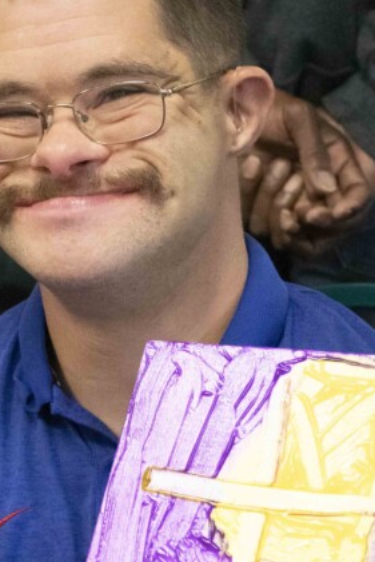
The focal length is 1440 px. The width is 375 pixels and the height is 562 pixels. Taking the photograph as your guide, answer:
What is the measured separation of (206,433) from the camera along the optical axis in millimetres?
923

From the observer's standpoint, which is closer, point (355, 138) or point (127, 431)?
point (127, 431)

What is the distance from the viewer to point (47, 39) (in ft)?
3.77

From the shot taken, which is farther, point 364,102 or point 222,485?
point 364,102

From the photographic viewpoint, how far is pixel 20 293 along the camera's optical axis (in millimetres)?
2479

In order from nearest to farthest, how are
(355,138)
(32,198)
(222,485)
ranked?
(222,485), (32,198), (355,138)

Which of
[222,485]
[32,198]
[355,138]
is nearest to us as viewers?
[222,485]

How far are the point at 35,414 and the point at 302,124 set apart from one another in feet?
1.79

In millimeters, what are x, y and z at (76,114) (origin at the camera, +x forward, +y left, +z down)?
(1129, 84, -127)

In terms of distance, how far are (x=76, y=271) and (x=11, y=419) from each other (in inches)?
6.2

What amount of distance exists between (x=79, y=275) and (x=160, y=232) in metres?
0.07

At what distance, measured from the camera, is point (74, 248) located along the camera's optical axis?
3.61 feet

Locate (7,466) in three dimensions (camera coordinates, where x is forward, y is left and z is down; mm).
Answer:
(1158, 145, 149)

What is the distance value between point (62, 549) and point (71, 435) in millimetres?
97

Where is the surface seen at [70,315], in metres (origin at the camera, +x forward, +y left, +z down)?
(1.18, 0.10, 0.03)

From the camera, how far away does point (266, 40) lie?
1.69 meters

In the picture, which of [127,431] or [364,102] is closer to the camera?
[127,431]

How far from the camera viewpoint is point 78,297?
3.72 feet

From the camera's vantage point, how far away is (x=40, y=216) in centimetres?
111

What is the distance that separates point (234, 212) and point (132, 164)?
0.47ft

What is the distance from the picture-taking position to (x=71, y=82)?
3.73 ft

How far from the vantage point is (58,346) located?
4.00ft

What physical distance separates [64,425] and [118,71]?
0.93ft
